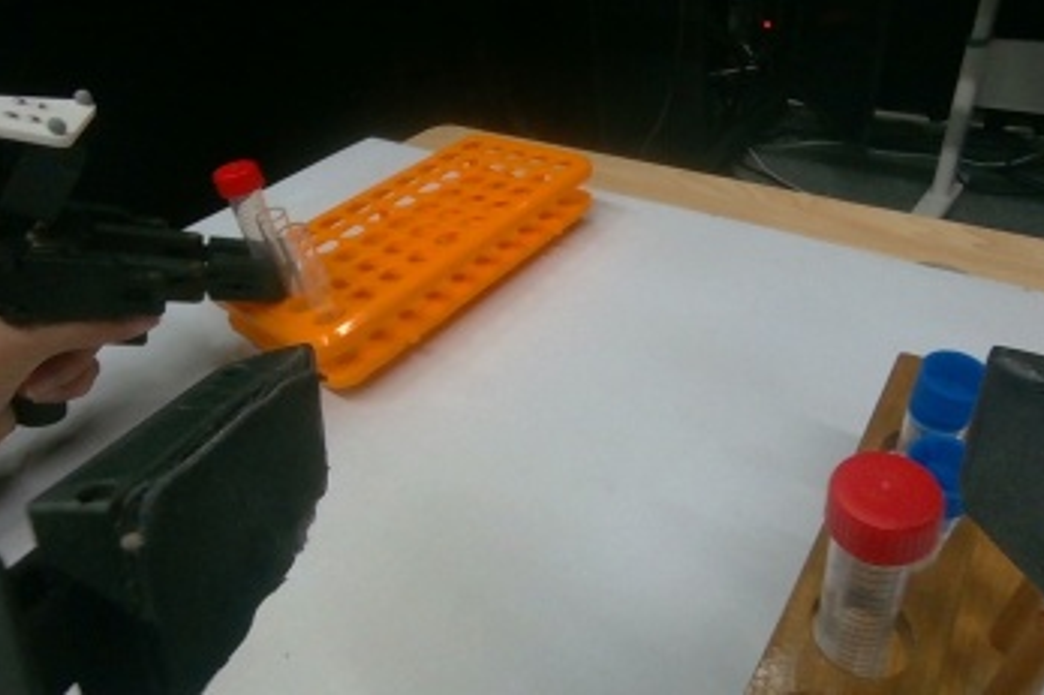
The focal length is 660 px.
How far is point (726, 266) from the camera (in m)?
0.426
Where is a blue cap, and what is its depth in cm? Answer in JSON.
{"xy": [949, 380], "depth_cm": 15.6}
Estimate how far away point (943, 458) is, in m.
0.143
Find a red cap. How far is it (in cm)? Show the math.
Pixel: (886, 503)
Edges: (884, 452), (884, 564)
Size in the image = 564 - 452 = 112 px
Actual size ≈ 2.1 cm
Distance from the camera = focal length · actual size / size in the image = 660 · 2.1 / 112 = 12.4 cm
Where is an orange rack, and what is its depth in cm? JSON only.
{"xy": [413, 248], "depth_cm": 39.3}
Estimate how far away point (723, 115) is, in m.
1.810
